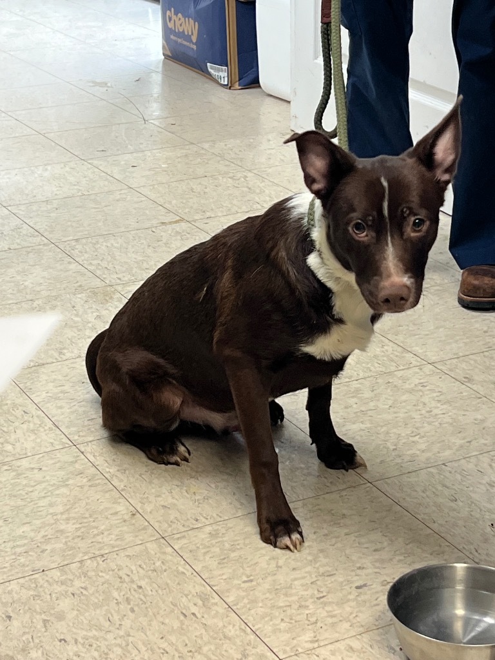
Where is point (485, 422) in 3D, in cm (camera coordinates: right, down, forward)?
(55, 21, 212)

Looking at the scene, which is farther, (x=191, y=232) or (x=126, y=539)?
(x=191, y=232)

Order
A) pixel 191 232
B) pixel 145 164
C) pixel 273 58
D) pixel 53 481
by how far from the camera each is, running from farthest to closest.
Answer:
pixel 273 58
pixel 145 164
pixel 191 232
pixel 53 481

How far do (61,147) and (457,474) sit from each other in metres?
2.89

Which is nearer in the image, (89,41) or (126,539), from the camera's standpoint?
(126,539)

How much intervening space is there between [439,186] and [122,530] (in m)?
0.87

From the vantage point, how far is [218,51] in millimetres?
5246

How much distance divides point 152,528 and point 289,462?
14.3 inches

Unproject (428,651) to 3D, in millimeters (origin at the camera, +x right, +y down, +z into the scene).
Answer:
(263, 465, 1338)

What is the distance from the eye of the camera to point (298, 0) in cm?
419

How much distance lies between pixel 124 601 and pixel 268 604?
244mm

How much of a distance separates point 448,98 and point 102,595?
247 centimetres

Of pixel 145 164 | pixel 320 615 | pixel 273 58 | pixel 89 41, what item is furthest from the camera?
pixel 89 41

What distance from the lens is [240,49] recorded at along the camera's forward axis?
5191 mm

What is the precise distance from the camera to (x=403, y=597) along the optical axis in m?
1.48

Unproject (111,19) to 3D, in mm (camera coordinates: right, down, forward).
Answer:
(-1103, -2528, 7512)

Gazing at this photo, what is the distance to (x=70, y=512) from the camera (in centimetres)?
182

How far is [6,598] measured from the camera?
1.58m

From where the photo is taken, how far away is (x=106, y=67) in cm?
580

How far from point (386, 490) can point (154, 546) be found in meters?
0.50

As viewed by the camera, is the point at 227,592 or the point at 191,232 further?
the point at 191,232

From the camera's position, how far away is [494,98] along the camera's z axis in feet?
8.71

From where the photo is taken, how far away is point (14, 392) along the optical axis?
227 cm
